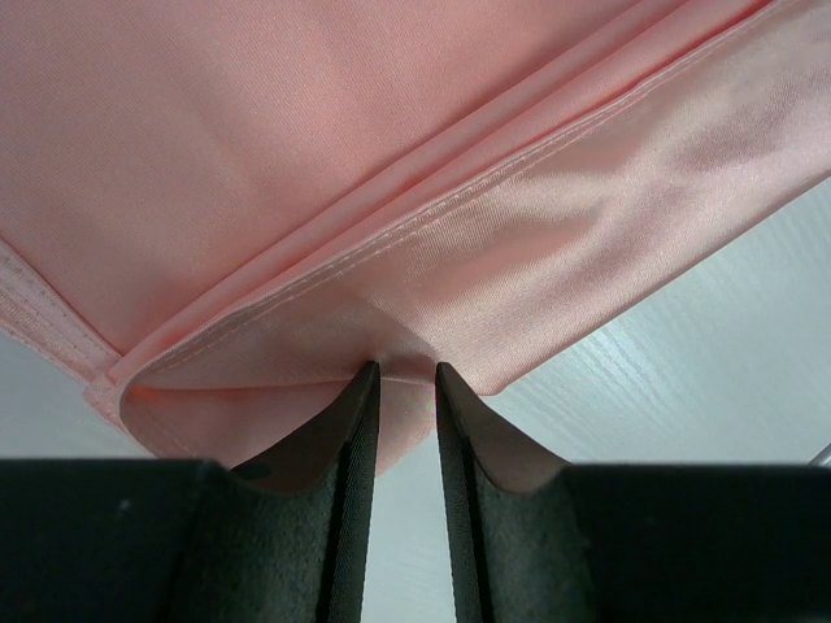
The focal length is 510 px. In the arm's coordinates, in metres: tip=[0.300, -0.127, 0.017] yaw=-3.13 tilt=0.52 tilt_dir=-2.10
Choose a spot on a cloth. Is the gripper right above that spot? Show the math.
Cloth: pixel (261, 197)
Spot straight below the gripper: (403, 373)
Gap right in the image: about -0.034 m
Gap up in the image: about 0.054 m
Image right, in the arm's axes = (cos(yaw), sin(yaw)) = (cos(-3.13), sin(-3.13)) = (-1.000, -0.012)
Image up, in the arm's axes = (-sin(yaw), cos(yaw)) = (0.012, -1.000)
Move = gap right * image right + gap up * image up = -0.034 * (-1.000, -0.012) + 0.054 * (0.012, -1.000) = (0.035, -0.054) m
Target = tip + move = (0.300, -0.127) + (0.035, -0.054) = (0.335, -0.181) m
Length of the move = sqrt(0.035^2 + (-0.054)^2) = 0.064 m
Lined up (within 0.02 m)? 0.064 >= 0.02, so no
